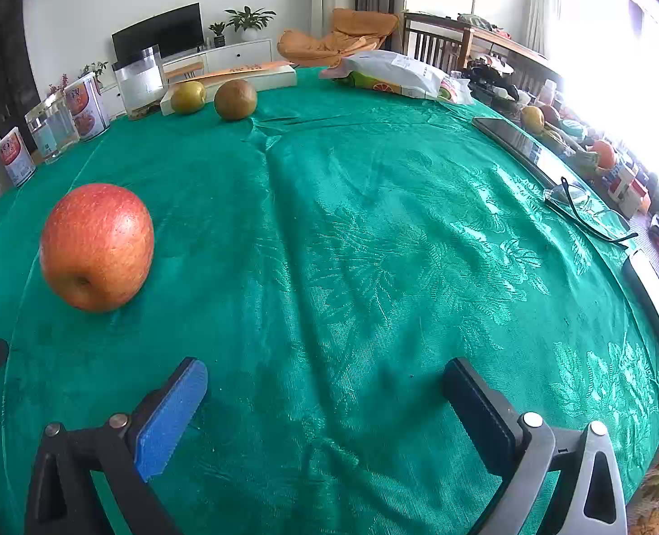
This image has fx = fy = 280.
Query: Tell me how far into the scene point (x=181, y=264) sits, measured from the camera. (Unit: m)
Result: 0.14 m
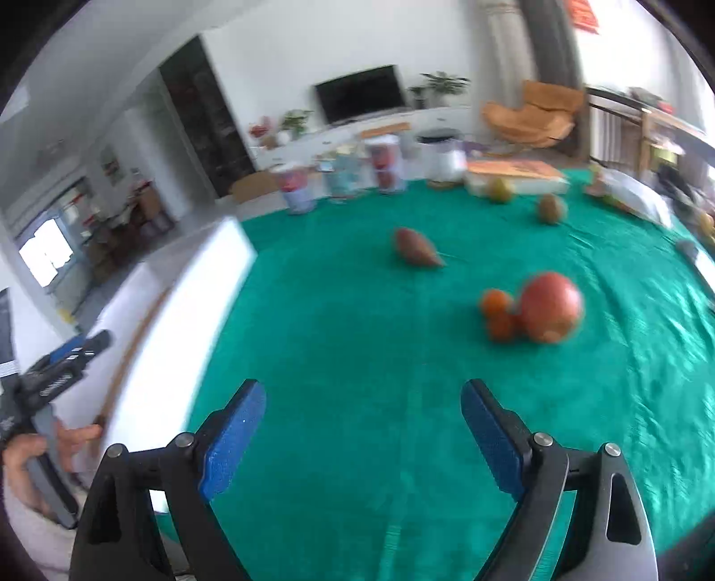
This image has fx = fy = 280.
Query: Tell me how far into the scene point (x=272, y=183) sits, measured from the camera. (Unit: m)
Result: 2.54 m
